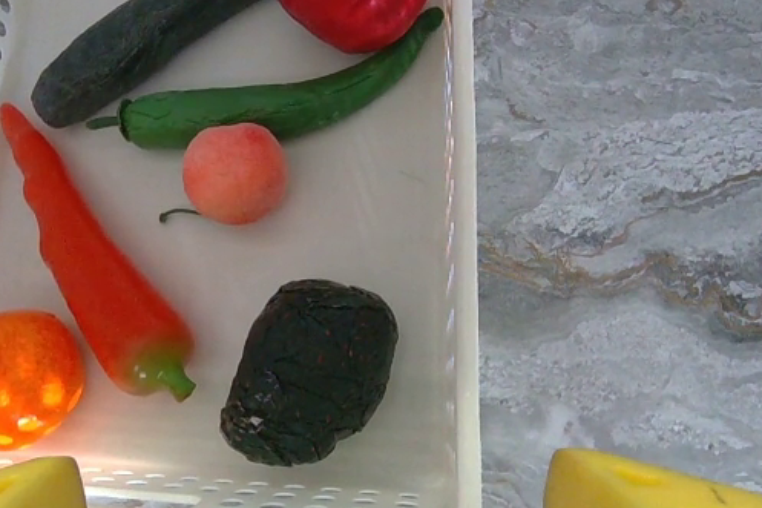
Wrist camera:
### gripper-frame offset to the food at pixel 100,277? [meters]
left by 0.093 / down by 0.050 / forward by 0.167

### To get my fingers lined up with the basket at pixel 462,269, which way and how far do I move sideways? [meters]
right by 0.045

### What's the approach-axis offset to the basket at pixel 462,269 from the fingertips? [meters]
0.091

